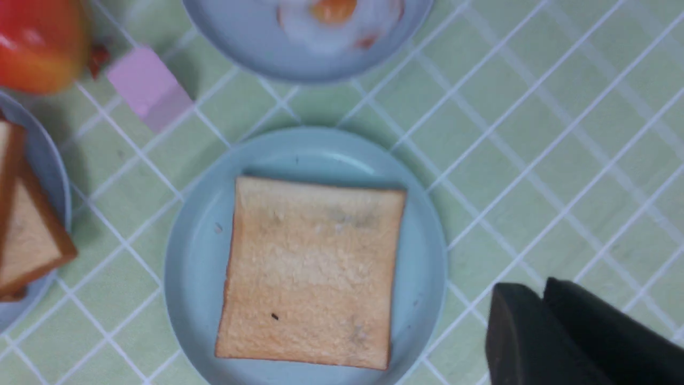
Q1. how far away is the spot at pixel (40, 65) from the camera in this shot
No need to be exact. Tell me briefly.
A1. About 296 millimetres.

Q2. What's the distance from my viewpoint to the spot at pixel (21, 190)? No need to be exact. Answer in a sentence.
A2. I'd say 302 millimetres.

Q3. The spot at pixel (554, 173): less than 220 millimetres from camera? Write 1 for yes and 0 for no.
A3. 0

